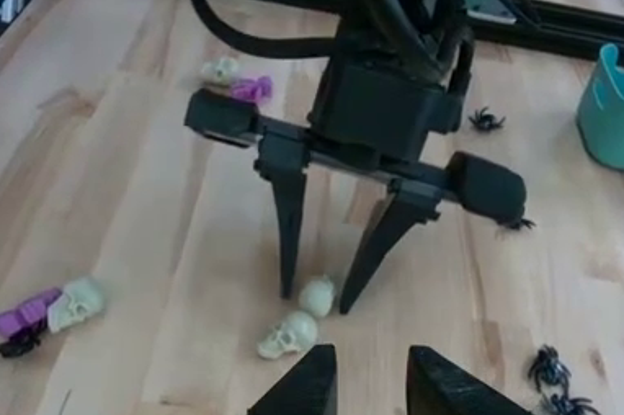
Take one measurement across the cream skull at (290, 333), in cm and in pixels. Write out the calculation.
Physical size: about 3.2 cm
Endpoints: (259, 344), (316, 325)
Apparent size = sqrt((316 - 259)^2 + (344 - 325)^2) = 60 px
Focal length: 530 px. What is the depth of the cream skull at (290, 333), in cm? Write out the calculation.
Distance = focal length * physical size / apparent size = 530 * 3.2 / 60 = 28.3 cm
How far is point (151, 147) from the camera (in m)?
0.371
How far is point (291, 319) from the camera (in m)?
0.288
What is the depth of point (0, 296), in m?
0.285
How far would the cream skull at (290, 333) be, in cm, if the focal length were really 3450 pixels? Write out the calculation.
Distance = focal length * physical size / apparent size = 3450 * 3.2 / 60 = 184.0 cm
